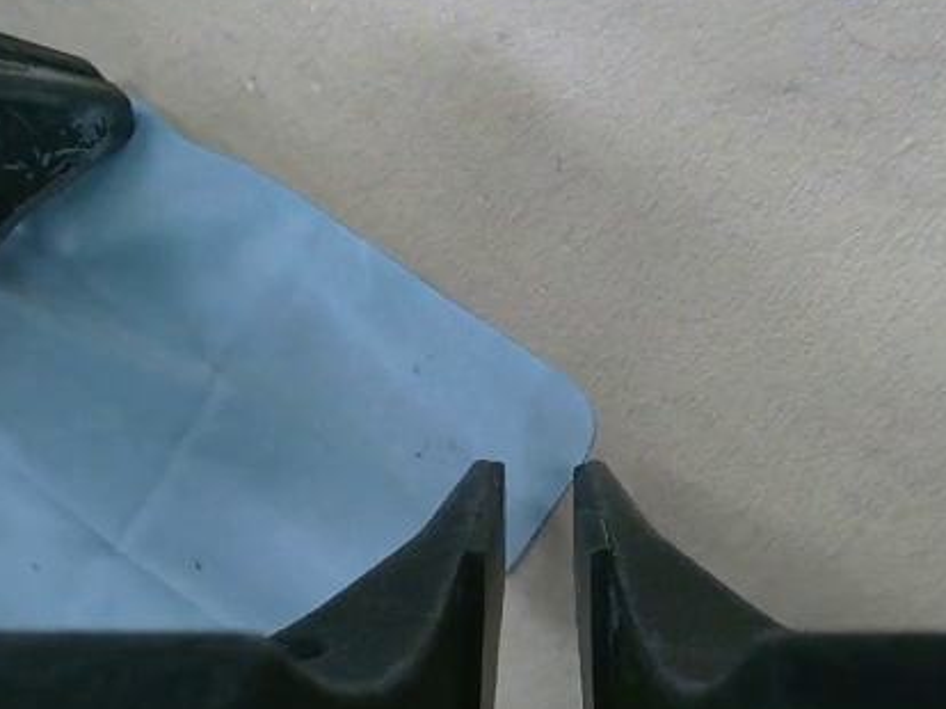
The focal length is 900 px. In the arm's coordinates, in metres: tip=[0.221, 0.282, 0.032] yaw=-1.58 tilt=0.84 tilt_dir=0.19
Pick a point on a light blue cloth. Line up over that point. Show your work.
Light blue cloth: pixel (188, 405)
Spot straight below the gripper: (562, 462)
Gap right in the image ≈ -0.078 m
Gap up in the image ≈ 0.009 m
Image right, in the arm's axes = (cos(yaw), sin(yaw)) = (cos(-1.58), sin(-1.58)) = (-0.009, -1.000)
Image up, in the arm's axes = (-sin(yaw), cos(yaw)) = (1.000, -0.009)
Move = gap right × image right + gap up × image up = -0.078 × (-0.009, -1.000) + 0.009 × (1.000, -0.009) = (0.010, 0.078) m
Goal = tip + move = (0.221, 0.282) + (0.010, 0.078) = (0.231, 0.360) m
Distance to move = √(0.010² + 0.078²) = 0.079 m
Lined up before moving (within 0.02 m)? 0.079 ≥ 0.02, so no
